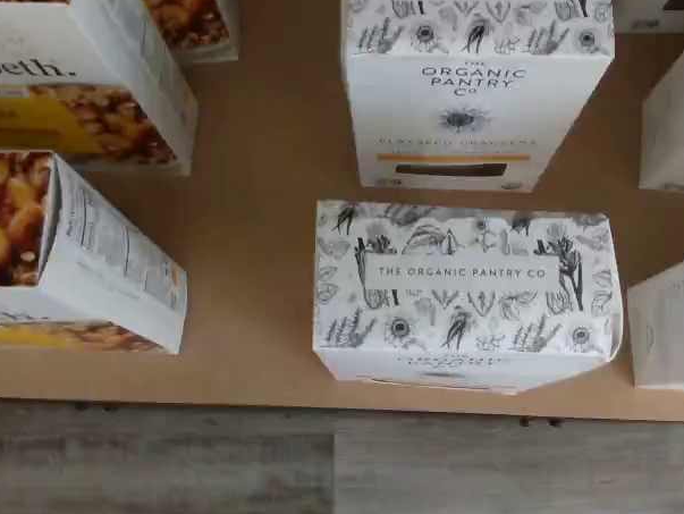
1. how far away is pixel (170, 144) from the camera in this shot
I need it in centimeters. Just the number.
44.5
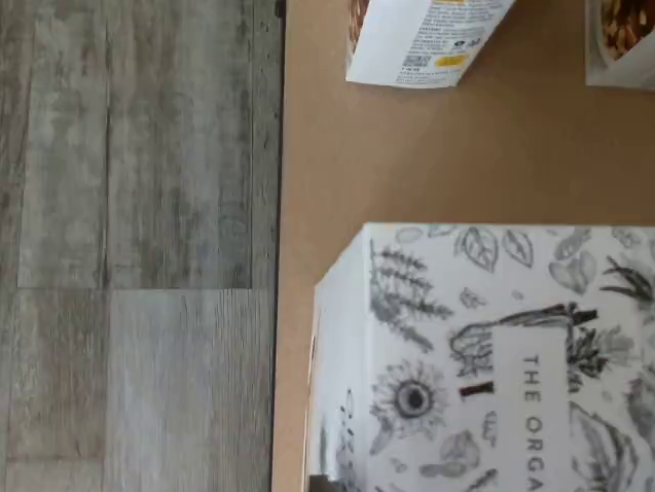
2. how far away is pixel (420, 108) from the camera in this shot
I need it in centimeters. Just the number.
32.2
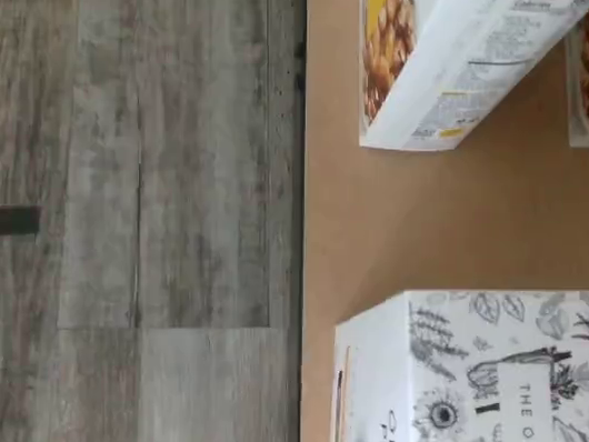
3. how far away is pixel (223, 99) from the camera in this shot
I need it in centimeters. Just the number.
47.6
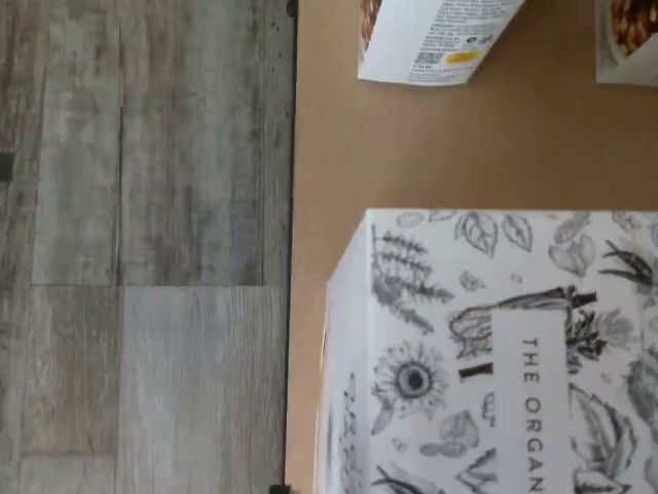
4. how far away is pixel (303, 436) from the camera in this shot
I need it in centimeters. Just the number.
29.8
